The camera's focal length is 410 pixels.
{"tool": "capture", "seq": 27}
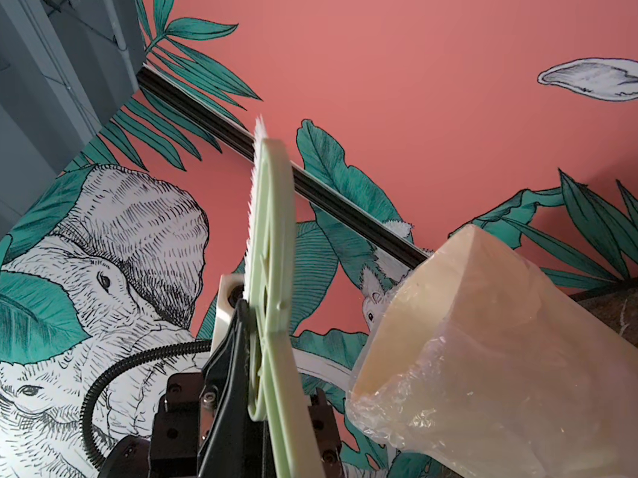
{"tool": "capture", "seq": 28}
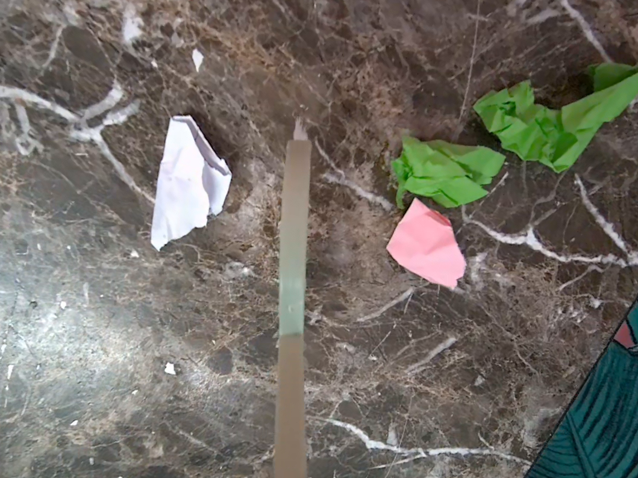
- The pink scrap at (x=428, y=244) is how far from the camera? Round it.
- Depth: 25 cm.
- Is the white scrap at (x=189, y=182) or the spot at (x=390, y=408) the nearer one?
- The nearer one is the white scrap at (x=189, y=182).
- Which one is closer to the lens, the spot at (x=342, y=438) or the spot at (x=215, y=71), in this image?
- The spot at (x=215, y=71), by the look of it.
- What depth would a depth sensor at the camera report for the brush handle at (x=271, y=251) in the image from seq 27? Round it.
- 13 cm or so.
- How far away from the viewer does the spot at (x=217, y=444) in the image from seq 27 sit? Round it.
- 17 cm or so.
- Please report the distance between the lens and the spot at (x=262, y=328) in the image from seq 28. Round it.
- About 24 cm from the camera.
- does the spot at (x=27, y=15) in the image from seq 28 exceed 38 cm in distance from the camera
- no
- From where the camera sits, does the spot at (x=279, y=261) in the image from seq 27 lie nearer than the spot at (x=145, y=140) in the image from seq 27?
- yes
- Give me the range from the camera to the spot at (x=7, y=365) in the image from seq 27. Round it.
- Roughly 69 cm.
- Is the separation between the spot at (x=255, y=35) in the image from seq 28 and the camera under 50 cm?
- yes
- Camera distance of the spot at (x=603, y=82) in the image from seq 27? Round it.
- 47 cm, roughly.
